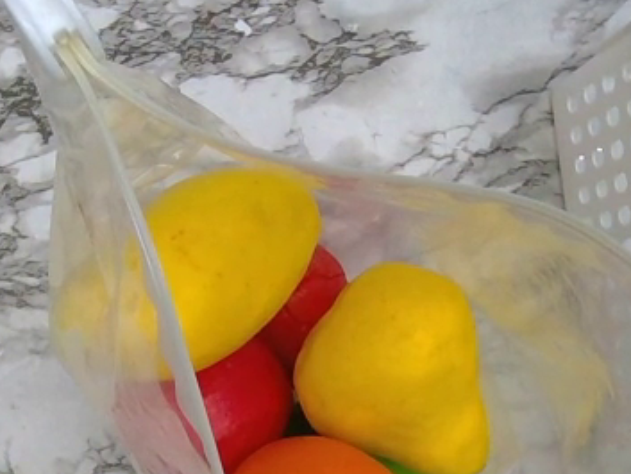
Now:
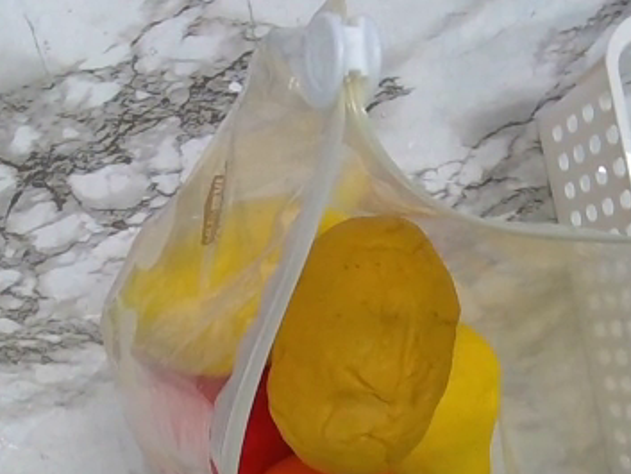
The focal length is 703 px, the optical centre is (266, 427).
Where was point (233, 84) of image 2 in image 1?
[239, 23]
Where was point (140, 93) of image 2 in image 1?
[139, 24]
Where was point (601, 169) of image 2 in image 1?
[617, 143]
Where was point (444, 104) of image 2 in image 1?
[457, 64]
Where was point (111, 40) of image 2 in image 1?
out of view
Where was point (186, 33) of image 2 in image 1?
out of view
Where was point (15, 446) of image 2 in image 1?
out of view
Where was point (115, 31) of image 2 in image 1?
out of view
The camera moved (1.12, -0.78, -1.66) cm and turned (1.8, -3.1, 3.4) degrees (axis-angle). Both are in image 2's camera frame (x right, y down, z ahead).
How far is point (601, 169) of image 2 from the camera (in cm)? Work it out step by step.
In image 1: (617, 143)
Lens distortion: small
Without the rotation = (617, 143) rotated by (-1.8, 3.1, -3.4) degrees = (644, 139)
Shift in x = 644 - 601 = 43 px
Pixels from centre = 644 - 266 = 378 px
Depth = (focal length · move right - pixels from centre · move ahead) / shift = (703 · 1.12 - 378 · (-1.66)) / 43 = (787.36 - (-627.48)) / 43 = 1414.84 / 43 = 32.9 cm
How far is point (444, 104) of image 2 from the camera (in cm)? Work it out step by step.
In image 1: (457, 64)
Lens distortion: small
Without the rotation = (457, 64) rotated by (-1.8, 3.1, -3.4) degrees = (474, 74)
Shift in x = 474 - 444 = 30 px
Pixels from centre = 474 - 266 = 208 px
Depth = (focal length · move right - pixels from centre · move ahead) / shift = (703 · 1.12 - 208 · (-1.66)) / 30 = (787.36 - (-345.28)) / 30 = 1132.64 / 30 = 37.8 cm
